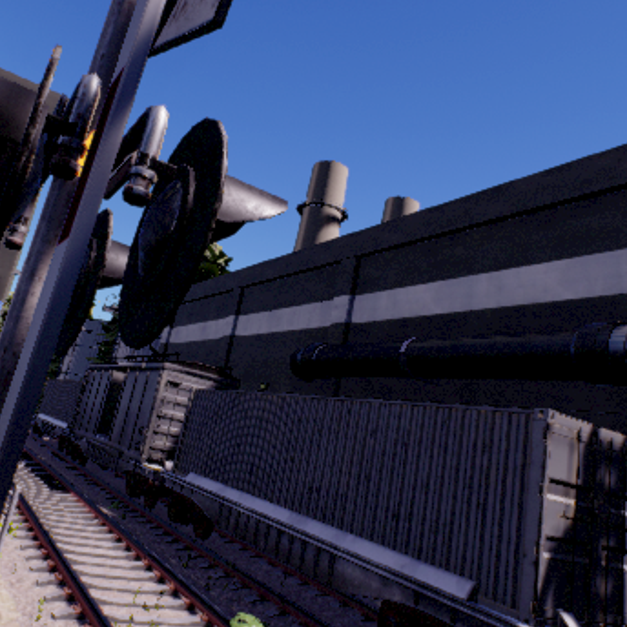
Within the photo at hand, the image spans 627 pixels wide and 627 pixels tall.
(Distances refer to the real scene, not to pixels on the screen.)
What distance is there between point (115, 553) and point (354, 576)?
5565 mm

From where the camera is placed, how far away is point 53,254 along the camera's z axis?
1.91 meters

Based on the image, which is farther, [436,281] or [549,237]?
[436,281]

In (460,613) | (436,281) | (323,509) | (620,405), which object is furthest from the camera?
(436,281)

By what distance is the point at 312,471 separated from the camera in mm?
12237

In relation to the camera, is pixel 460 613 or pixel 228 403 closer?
pixel 460 613

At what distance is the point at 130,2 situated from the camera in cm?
233

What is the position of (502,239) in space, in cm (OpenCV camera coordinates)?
(499, -205, 1622)

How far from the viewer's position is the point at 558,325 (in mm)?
14192

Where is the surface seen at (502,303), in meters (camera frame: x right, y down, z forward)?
(4.77, -0.32, 15.66)

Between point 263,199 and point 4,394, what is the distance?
3.72 ft

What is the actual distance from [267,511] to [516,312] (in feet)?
25.5

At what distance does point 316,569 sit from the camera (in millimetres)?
11195

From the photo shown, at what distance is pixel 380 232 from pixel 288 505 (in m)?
10.7

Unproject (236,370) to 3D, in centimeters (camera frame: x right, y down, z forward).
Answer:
(-370, 258, 2695)

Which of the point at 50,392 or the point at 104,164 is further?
the point at 50,392

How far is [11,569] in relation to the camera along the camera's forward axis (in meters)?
10.3

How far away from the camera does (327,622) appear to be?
38.0 ft

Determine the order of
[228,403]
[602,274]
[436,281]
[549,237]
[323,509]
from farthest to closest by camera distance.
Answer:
[436,281]
[228,403]
[549,237]
[602,274]
[323,509]

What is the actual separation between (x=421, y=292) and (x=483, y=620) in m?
11.2

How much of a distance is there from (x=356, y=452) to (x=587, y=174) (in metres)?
8.70

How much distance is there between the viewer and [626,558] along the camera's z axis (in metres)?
9.11

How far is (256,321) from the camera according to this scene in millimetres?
26682
